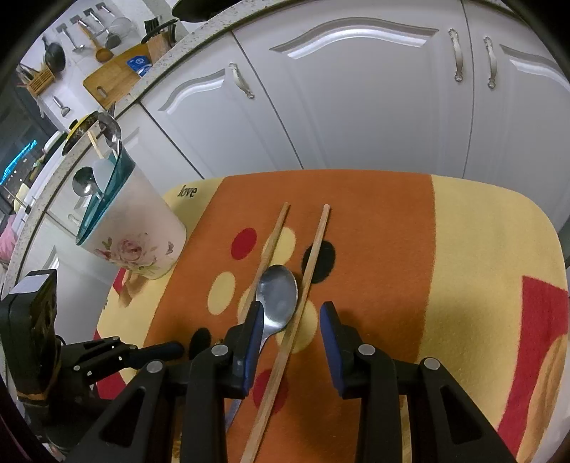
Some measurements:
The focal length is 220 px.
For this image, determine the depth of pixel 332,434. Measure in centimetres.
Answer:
10.3 cm.
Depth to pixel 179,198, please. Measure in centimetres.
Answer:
32.8 cm.
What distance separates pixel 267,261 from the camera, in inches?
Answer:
7.4 in.
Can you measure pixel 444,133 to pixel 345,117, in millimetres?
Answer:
221 mm.
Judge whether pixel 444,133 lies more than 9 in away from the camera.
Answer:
Yes.
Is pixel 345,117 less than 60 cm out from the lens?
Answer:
Yes.
